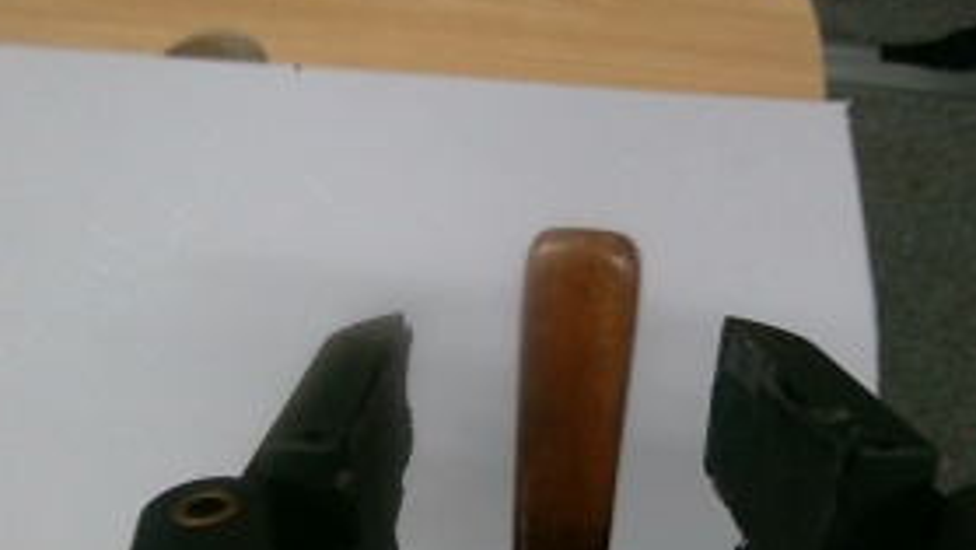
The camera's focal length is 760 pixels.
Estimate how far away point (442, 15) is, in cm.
33.2
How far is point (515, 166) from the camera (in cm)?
26.5
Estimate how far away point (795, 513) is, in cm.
7.7
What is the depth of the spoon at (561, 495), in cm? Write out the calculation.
True size ≈ 1.1 cm
Opposite edges: (516, 493), (614, 498)
Size in pixels = √((614 - 516)² + (498 - 493)²) = 98 px
Distance = focal length · true size / size in pixels = 760 · 1.1 / 98 = 8.5 cm
